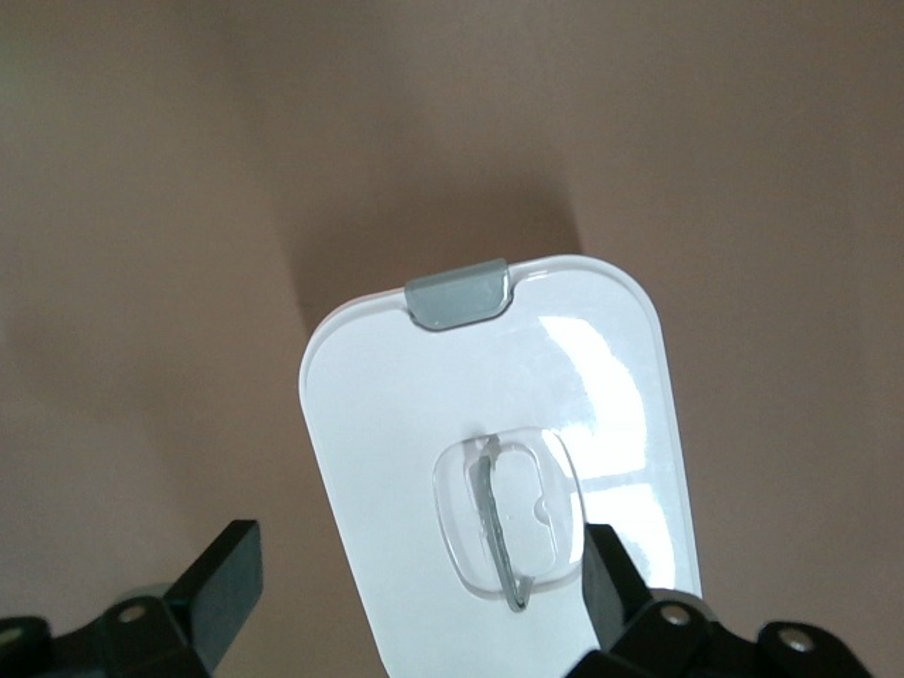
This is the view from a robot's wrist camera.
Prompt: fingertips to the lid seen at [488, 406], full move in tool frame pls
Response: 3.0 centimeters to the right, 0.6 centimeters up, 19.1 centimeters forward

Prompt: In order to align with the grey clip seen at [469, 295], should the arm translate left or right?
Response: Right

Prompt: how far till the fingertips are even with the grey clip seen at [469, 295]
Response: 17.7 centimeters

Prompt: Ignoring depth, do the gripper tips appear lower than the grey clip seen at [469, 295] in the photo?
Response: Yes

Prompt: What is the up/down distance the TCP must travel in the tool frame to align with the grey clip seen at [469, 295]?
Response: 7.7 centimeters up

